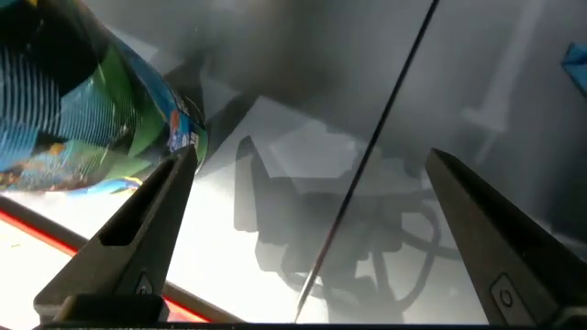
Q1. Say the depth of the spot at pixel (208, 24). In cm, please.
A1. I'd say 21.3 centimeters.

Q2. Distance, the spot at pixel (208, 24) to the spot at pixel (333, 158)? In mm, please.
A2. About 128 millimeters apart.

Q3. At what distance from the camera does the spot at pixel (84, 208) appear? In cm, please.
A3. Approximately 18.9 centimeters.

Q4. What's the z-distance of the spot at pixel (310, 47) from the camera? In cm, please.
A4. It's 21.0 centimeters away.

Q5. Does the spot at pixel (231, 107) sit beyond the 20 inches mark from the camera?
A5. No.

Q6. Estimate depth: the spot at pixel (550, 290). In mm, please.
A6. Looks like 64 millimeters.

